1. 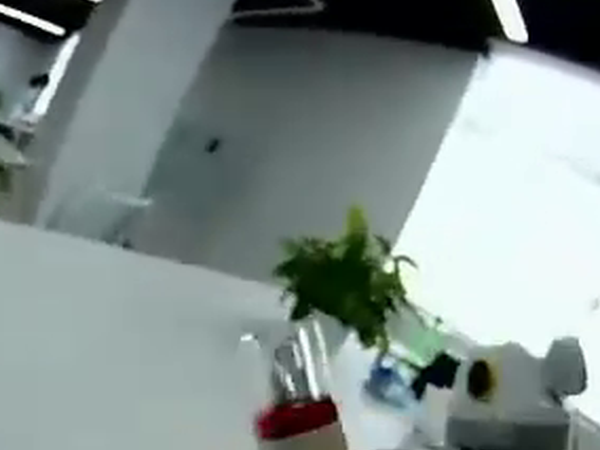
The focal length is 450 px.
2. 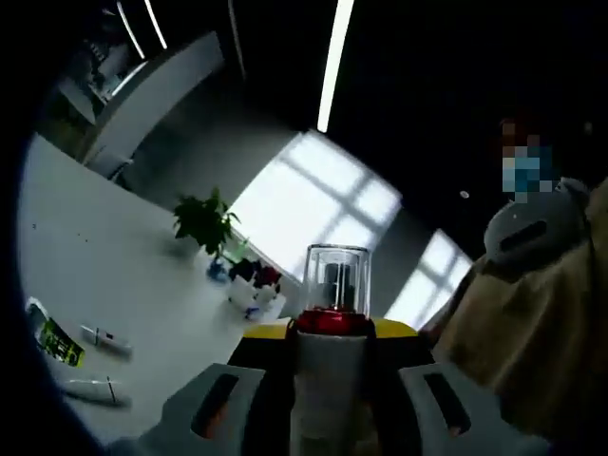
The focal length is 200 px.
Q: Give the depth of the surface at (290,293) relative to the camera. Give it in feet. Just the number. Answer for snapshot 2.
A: 7.3
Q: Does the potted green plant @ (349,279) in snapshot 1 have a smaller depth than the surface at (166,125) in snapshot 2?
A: yes
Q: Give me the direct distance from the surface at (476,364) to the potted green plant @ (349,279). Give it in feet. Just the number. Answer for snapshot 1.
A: 2.8
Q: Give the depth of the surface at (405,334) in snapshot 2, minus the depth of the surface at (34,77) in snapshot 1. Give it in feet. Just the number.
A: -15.7
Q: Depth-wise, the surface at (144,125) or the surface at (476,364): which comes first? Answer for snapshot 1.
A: surface at (476,364)
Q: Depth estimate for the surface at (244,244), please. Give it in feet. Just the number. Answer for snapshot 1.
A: 10.2
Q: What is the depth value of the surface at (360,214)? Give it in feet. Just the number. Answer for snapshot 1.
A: 3.9
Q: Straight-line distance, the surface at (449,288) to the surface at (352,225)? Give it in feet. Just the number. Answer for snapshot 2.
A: 5.6
